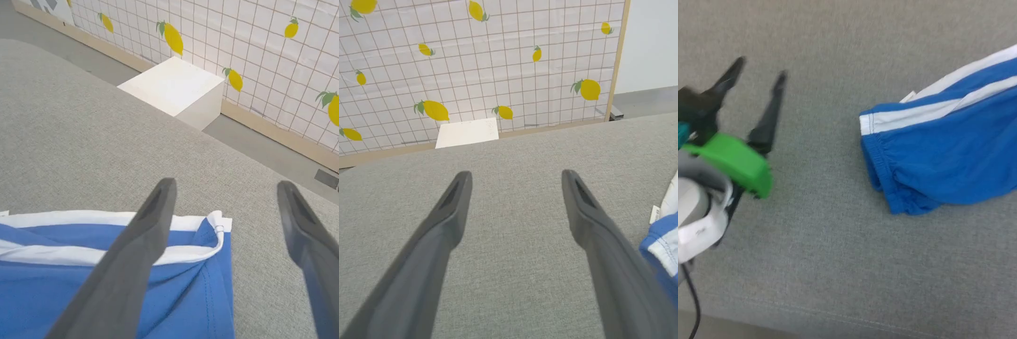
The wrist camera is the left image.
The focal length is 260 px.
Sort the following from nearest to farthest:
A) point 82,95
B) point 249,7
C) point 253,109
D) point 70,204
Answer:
1. point 70,204
2. point 82,95
3. point 249,7
4. point 253,109

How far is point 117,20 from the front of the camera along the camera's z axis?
3.273ft

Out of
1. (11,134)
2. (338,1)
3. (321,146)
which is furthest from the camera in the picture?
(321,146)

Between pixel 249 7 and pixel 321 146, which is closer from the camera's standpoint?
pixel 249 7

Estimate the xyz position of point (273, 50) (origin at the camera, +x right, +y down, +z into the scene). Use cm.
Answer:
(27.9, -32.1, 64.6)

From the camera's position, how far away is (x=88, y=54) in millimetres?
1198

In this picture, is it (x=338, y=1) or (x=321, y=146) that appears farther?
(x=321, y=146)

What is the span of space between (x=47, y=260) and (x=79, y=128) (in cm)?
18.4

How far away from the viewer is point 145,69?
1.062m

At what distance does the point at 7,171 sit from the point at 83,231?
0.126 m

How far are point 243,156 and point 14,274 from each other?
0.260 m

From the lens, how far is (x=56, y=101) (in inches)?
15.71

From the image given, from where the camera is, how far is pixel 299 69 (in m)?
0.626

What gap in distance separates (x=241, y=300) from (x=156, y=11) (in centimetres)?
89.3

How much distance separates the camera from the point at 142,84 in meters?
0.816

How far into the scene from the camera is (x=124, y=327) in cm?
6.8

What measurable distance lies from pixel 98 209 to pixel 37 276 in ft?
0.255

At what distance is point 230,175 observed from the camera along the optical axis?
0.306m

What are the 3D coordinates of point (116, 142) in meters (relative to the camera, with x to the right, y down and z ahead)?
(-0.064, -0.034, 0.341)

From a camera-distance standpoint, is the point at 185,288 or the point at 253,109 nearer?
the point at 185,288

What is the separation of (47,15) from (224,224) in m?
1.468

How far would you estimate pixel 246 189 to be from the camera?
11.51 inches

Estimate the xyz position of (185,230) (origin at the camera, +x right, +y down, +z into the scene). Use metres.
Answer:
(0.017, 0.060, 0.256)
